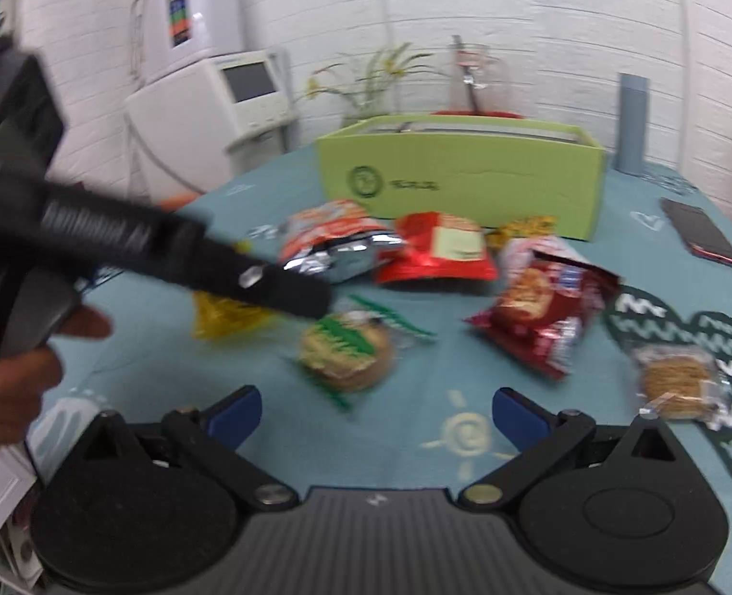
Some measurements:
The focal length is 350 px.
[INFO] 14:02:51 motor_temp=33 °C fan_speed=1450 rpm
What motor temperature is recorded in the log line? The recorded motor temperature is 33 °C.
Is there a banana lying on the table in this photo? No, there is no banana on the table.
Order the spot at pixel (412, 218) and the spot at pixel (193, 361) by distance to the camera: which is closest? the spot at pixel (193, 361)
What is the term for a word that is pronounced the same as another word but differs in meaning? Such a word is called a homophone.
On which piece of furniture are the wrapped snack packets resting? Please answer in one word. Table
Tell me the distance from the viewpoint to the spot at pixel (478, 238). 255 millimetres
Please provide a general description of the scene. A gripper is positioned in front of a blue-green table on which several wrapped snacks in colourful packaging are scattered. Behind the snacks stands a light green box, with yellow flowers and a white brick wall further back. A hand holding a dark object enters from the left side.
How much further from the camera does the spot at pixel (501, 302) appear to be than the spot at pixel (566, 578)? 167 millimetres
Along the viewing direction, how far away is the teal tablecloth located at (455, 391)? 179 millimetres
